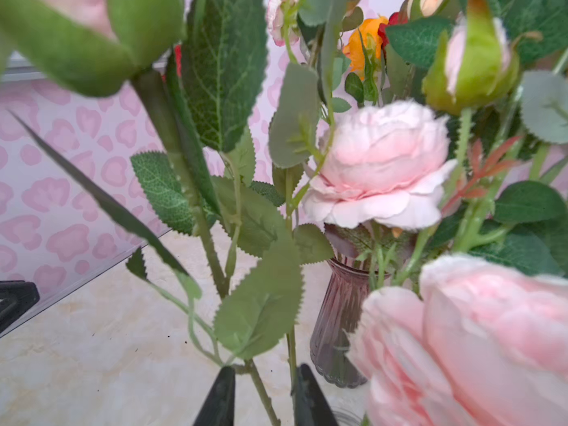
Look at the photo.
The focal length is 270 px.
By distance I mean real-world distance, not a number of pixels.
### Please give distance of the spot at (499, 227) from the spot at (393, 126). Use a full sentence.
A straight line from the spot at (499, 227) to the spot at (393, 126) would be 6.0 cm long.

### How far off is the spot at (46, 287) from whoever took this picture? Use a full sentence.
Judging by eye, the spot at (46, 287) is 56.7 cm from the camera.

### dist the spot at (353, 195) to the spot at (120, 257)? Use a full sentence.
Going straight from the spot at (353, 195) to the spot at (120, 257) covers 75.4 cm.

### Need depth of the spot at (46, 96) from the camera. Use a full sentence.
Seen from the camera, the spot at (46, 96) lies at a depth of 50.3 cm.

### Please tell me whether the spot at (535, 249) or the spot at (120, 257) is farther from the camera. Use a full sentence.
From the camera's viewpoint, the farther of the spot at (535, 249) and the spot at (120, 257) is the spot at (120, 257).

